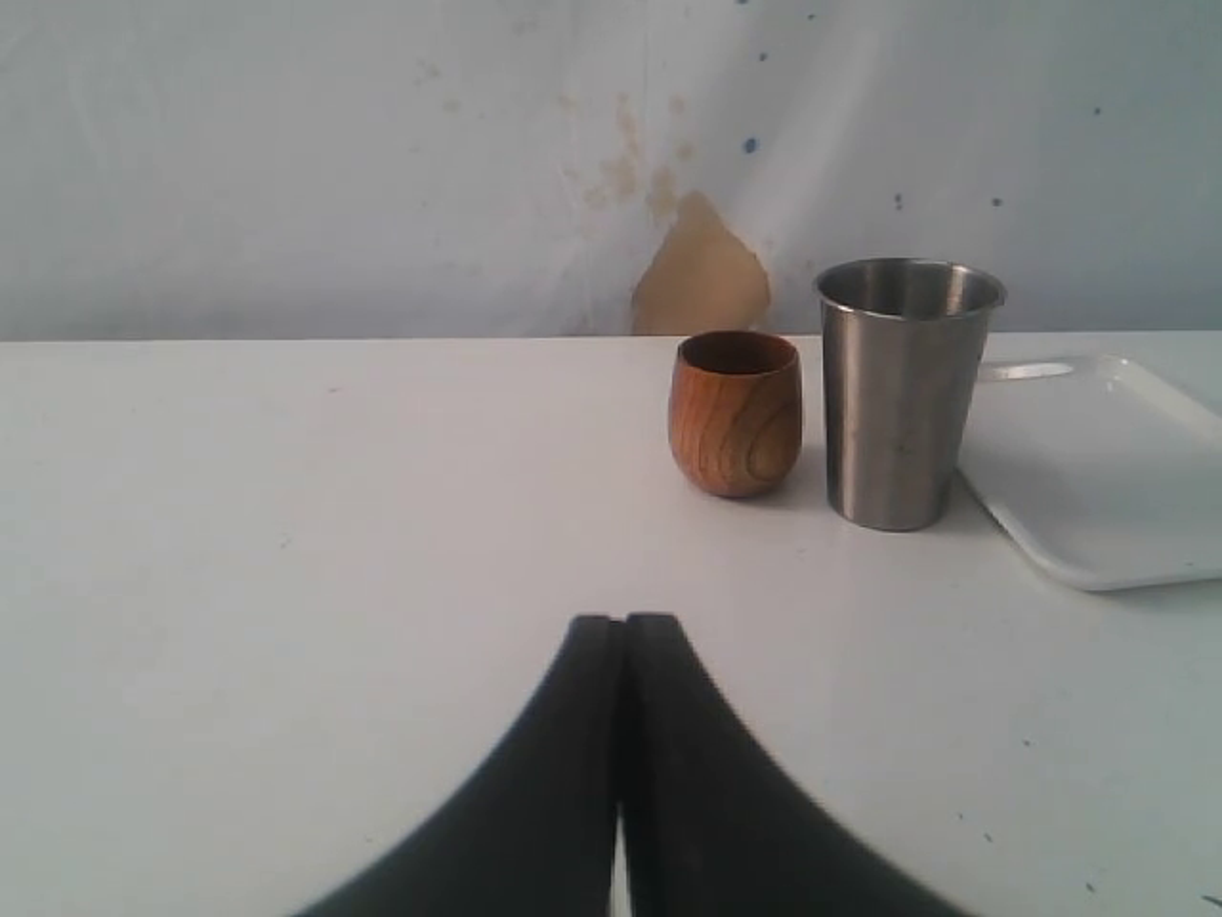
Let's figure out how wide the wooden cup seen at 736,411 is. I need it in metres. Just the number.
0.069
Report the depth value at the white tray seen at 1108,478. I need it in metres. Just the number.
0.508
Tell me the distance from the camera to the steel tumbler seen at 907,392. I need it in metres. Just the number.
0.432
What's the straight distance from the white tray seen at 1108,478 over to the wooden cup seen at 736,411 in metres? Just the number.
0.209
